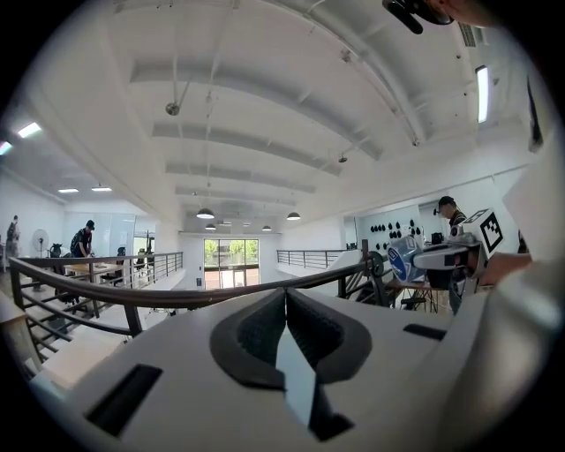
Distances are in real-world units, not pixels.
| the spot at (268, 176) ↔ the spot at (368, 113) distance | 11.5 feet |
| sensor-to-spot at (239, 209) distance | 20.9 feet |
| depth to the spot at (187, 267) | 18.5 feet |
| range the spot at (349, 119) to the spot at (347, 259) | 11.0 feet |
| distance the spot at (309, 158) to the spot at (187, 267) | 23.5 feet |
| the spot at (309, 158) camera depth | 12.3 feet |
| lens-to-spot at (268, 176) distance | 15.0 feet |
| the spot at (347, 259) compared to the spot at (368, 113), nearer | The spot at (368, 113) |
